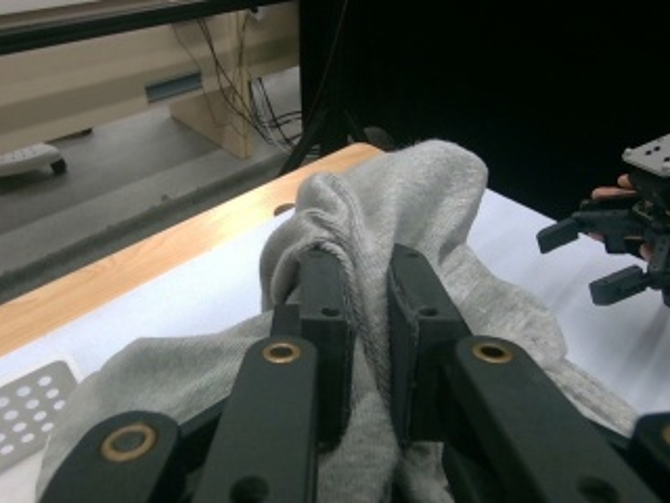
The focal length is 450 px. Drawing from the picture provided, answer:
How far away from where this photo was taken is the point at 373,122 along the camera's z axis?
1.702m

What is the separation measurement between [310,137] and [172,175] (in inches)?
24.57

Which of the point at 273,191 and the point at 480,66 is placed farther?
the point at 480,66

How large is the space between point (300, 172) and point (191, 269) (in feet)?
0.925

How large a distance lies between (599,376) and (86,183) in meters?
1.886

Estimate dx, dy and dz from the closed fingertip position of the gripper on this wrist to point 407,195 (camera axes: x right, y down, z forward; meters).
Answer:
(0.015, -0.023, 0.022)

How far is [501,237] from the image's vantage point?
0.616 meters

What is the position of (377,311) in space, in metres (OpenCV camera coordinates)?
(0.009, 0.013, 0.100)

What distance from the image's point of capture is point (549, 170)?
1.277m

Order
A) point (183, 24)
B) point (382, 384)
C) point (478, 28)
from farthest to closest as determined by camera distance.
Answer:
1. point (183, 24)
2. point (478, 28)
3. point (382, 384)

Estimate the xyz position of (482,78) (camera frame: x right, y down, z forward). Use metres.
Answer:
(0.417, -0.490, 1.296)

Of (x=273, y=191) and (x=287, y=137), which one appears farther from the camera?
(x=287, y=137)

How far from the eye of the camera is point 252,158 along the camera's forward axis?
6.537ft

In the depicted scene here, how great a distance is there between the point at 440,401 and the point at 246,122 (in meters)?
1.881

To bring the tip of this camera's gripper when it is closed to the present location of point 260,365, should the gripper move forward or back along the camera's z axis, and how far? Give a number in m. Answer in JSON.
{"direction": "back", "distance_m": 0.044}

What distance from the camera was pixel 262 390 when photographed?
0.207ft

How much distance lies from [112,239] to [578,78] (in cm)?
147.8

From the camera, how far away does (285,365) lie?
0.226ft

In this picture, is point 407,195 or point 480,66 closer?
point 407,195

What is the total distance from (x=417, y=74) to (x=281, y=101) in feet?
2.796

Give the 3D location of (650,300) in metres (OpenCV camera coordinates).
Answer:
(0.367, 0.057, 0.538)

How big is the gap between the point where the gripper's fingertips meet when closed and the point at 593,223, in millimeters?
414

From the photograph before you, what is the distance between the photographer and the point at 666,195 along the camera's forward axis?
37.9 centimetres

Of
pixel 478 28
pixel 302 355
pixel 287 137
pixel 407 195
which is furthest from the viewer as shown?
pixel 287 137

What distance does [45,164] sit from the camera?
5.765 feet

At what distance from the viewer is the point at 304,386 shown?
0.211ft

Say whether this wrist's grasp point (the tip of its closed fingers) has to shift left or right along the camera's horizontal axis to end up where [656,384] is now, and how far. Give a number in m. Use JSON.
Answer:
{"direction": "right", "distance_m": 0.306}
